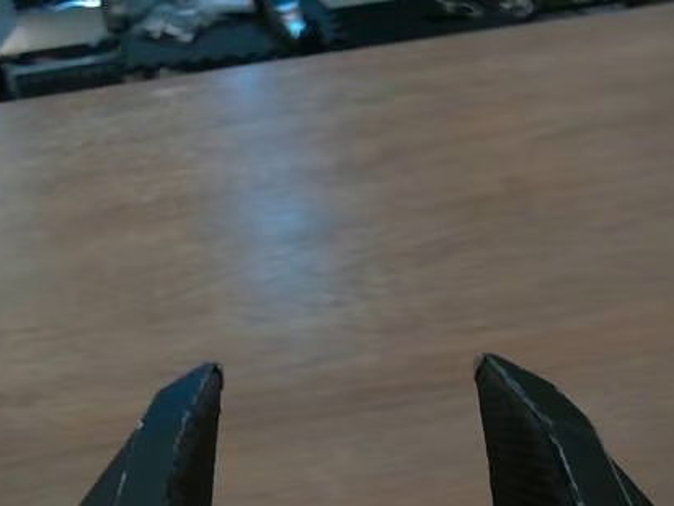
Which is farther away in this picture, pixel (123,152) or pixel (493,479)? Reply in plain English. Pixel (123,152) is the farther one.
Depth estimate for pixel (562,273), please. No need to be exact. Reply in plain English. Pixel (562,273) sits about 0.32 m away.
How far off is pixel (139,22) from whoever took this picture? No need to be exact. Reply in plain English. Roughly 1.66 m from the viewpoint.
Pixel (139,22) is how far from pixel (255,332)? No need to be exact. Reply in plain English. Just about 1.55 m.
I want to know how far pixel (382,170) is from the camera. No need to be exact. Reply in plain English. Roughly 0.42 m from the viewpoint.
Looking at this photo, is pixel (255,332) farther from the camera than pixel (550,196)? No
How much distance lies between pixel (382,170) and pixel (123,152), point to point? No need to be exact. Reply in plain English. Just about 0.19 m.
